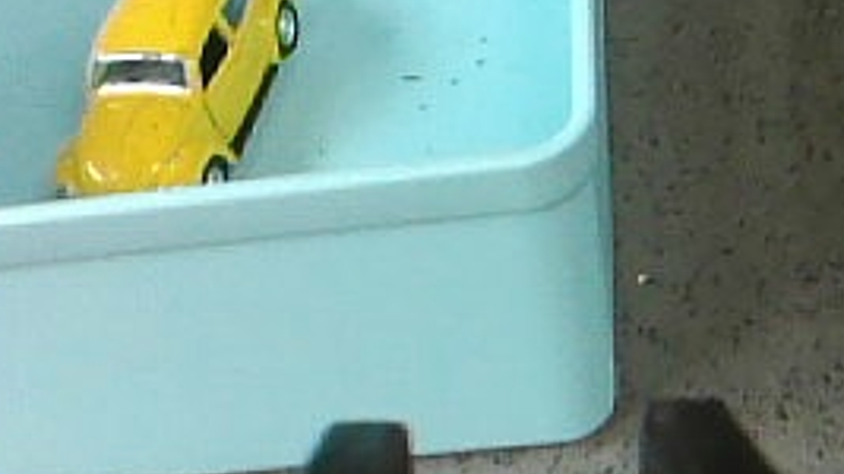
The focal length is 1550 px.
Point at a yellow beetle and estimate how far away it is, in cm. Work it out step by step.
Pixel: (194, 45)
Edges: (93, 58), (259, 110)
Span in the image = sqrt((259 - 93)^2 + (110 - 58)^2) = 174 px
Actual span ≈ 4.9 cm
Distance = focal length * actual span / span in the image = 1550 * 4.9 / 174 = 43.6 cm
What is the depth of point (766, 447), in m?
0.36
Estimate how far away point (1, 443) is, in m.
0.36
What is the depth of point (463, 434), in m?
0.36
